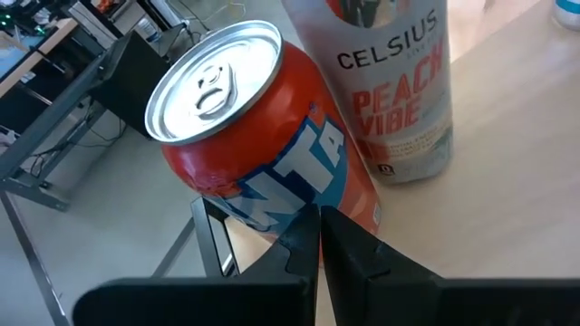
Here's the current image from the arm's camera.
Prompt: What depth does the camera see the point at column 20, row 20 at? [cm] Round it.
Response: 209 cm

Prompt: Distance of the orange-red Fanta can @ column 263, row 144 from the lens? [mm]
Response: 86 mm

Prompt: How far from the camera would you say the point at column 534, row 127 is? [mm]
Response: 162 mm

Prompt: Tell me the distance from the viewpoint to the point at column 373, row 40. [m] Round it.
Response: 0.10 m

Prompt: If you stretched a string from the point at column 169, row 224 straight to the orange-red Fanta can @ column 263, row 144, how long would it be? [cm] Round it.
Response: 185 cm

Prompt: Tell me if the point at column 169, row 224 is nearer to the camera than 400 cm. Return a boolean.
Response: true

